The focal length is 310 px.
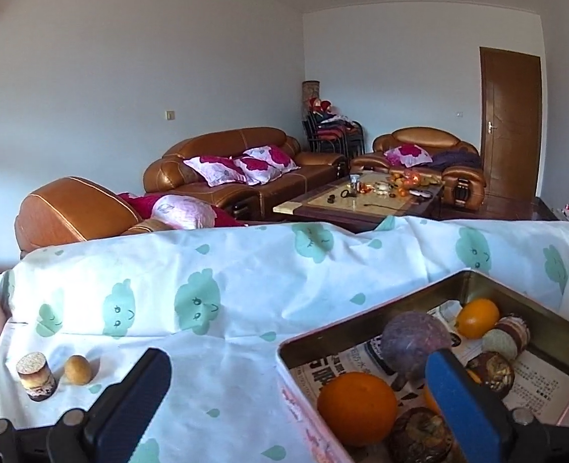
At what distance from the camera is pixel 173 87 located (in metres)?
2.592

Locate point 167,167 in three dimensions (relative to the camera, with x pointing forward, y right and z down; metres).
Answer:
(2.402, -0.970, -0.541)

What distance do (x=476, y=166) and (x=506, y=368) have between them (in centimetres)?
359.9

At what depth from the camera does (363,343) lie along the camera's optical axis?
0.218 meters

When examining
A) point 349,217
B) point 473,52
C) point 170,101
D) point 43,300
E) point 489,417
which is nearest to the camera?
point 489,417

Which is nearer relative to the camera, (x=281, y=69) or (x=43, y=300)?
(x=43, y=300)

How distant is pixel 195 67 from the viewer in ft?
9.058

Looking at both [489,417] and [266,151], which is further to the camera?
[266,151]

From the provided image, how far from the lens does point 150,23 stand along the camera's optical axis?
2.190m

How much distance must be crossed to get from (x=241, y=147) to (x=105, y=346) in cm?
299.8

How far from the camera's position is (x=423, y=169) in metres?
3.025

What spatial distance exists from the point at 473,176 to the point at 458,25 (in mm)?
2298

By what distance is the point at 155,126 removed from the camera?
2520mm

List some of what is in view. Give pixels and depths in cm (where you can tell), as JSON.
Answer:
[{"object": "table cloth", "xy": [225, 302], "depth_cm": 27.6}, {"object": "small yellow fruit", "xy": [77, 369], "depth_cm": 19.1}, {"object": "small cork-topped jar", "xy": [36, 376]}, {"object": "purple round fruit", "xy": [412, 336], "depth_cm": 17.4}]

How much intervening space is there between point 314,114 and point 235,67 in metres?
1.325

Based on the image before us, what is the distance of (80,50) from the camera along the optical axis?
5.672ft

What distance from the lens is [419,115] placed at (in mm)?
3734

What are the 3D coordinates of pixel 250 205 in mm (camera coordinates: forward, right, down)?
(2263, -250, -194)
